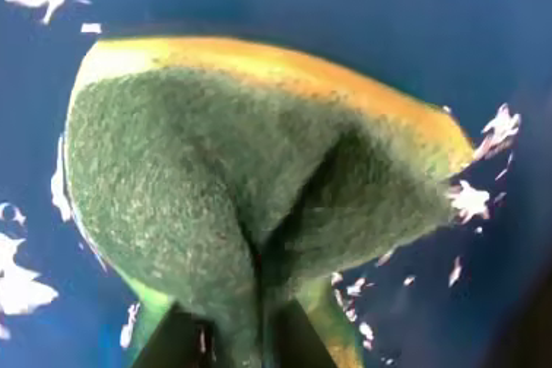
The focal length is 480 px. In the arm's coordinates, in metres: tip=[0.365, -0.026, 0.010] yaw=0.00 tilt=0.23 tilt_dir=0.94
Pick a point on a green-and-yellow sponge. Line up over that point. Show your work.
Green-and-yellow sponge: pixel (208, 173)
Spot straight below the gripper: (233, 311)
Error right in the picture ≈ -0.005 m
Error up in the picture ≈ 0.031 m
Picture right, in the arm's axes = (cos(yaw), sin(yaw)) = (cos(0.00), sin(0.00)) = (1.000, 0.000)
Picture up, in the arm's axes = (-sin(yaw), cos(yaw)) = (0.000, 1.000)
Move = error right × picture right + error up × picture up = -0.005 × (1.000, 0.000) + 0.031 × (0.000, 1.000) = (-0.005, 0.031) m
Target = tip + move = (0.365, -0.026) + (-0.005, 0.031) = (0.360, 0.005) m
Length of the move = √((-0.005)² + 0.031²) = 0.031 m
Lined up before moving (within 0.02 m)? 0.031 ≥ 0.02, so no
